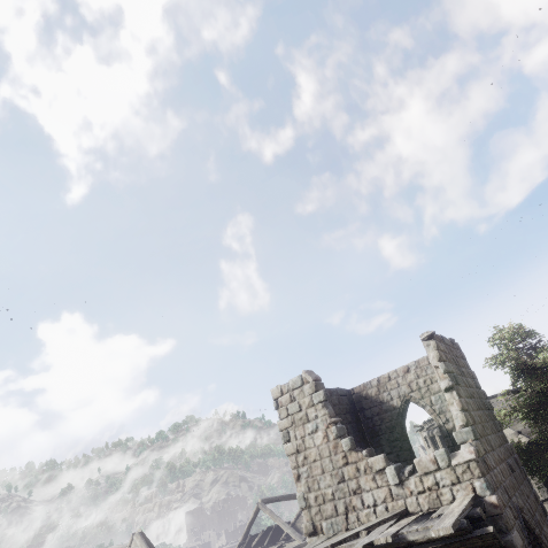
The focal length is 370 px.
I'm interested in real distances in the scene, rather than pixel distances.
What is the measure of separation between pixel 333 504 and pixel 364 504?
109 centimetres

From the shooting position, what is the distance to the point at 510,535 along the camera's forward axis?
8170 mm

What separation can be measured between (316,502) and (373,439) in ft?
18.9

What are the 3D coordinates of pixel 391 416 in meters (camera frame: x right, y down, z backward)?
(5.42, 6.68, -16.14)

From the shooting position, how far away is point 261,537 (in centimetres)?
2946

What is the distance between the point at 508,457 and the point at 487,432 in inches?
62.3

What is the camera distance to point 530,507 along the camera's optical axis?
10828 mm

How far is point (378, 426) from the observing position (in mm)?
16382

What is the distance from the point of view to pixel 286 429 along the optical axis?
13.1 m

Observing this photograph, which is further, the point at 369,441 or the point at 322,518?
the point at 369,441

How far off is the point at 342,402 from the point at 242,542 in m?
19.7

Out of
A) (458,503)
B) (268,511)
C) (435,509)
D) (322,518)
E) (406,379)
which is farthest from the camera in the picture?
(268,511)

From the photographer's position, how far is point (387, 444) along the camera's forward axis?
626 inches

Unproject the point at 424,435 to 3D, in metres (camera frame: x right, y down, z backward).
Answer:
(13.00, 14.19, -29.98)

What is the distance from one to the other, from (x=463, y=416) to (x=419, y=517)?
304 cm

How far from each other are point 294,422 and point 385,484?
3.70m

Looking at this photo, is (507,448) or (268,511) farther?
(268,511)

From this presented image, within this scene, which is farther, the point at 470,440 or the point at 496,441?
the point at 496,441

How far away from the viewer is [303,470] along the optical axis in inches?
480

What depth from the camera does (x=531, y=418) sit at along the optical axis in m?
13.4

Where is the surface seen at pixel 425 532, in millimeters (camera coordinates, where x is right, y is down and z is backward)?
(3396, 5821, -7694)

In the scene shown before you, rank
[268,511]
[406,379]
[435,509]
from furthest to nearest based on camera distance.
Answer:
[268,511] → [406,379] → [435,509]

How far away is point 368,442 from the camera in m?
16.4
